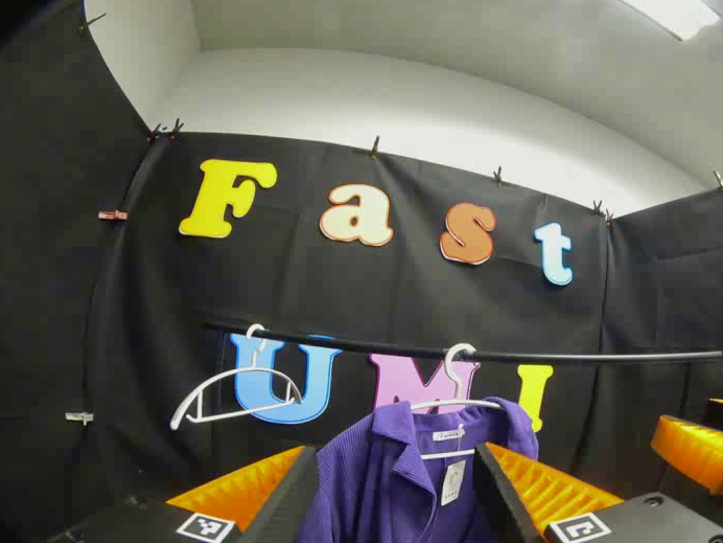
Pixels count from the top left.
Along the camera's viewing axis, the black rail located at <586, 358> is 36.3 cm out.
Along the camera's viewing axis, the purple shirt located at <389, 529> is 28.4 cm out.
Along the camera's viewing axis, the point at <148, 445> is 76.9 cm out.
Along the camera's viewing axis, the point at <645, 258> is 93.1 cm out.
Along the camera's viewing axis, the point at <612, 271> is 109.1 cm out.
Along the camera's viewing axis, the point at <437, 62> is 165.6 cm out.
